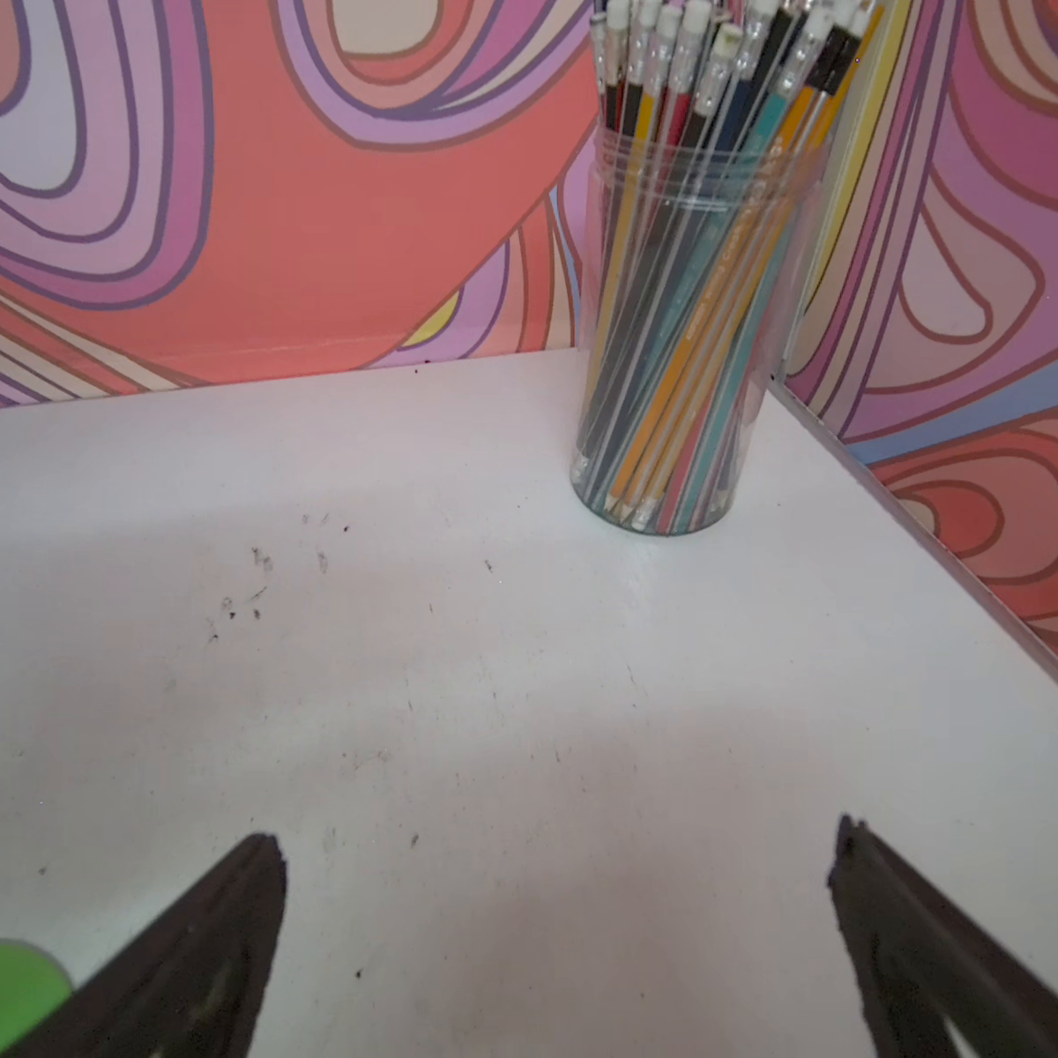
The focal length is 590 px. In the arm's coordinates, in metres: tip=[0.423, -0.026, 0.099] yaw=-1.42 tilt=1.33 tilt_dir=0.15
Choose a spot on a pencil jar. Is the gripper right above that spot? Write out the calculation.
Pencil jar: at (697, 233)
Spot straight below the gripper: (536, 1016)
Offset right in the picture ≈ 0.052 m
Offset up in the picture ≈ 0.174 m
Picture right, in the arm's axes = (cos(yaw), sin(yaw)) = (cos(-1.42), sin(-1.42)) = (0.150, -0.989)
Picture up, in the arm's axes = (-sin(yaw), cos(yaw)) = (0.989, 0.150)
Move = offset right × picture right + offset up × picture up = 0.052 × (0.150, -0.989) + 0.174 × (0.989, 0.150) = (0.180, -0.025) m
Target = tip + move = (0.423, -0.026) + (0.180, -0.025) = (0.603, -0.051) m
Length of the move = √(0.180² + (-0.025)²) = 0.182 m
Lined up (within 0.02 m)? 0.182 ≥ 0.02, so no
